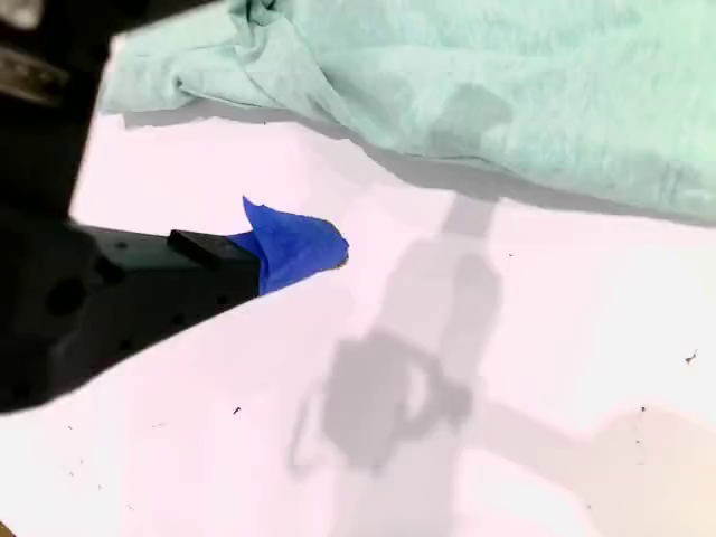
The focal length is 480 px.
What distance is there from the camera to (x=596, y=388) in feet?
0.452

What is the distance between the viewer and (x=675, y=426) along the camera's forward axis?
4.99 inches

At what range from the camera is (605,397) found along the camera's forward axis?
0.447ft

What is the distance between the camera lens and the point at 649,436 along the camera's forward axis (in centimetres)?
12.9
